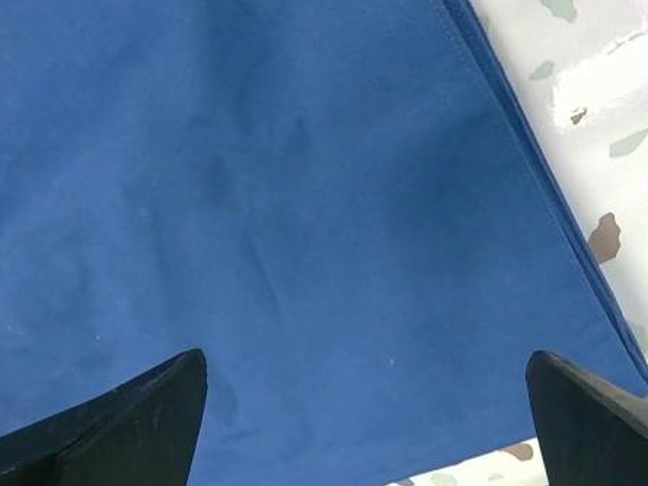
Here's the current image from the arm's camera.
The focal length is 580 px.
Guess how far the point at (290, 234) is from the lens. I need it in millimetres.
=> It's roughly 228mm from the lens.
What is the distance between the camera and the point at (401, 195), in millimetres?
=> The depth is 211mm.
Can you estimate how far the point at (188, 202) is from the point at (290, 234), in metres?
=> Straight line: 0.041m.
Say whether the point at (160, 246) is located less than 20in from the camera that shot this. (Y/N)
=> Y
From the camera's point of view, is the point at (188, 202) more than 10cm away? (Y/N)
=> Y
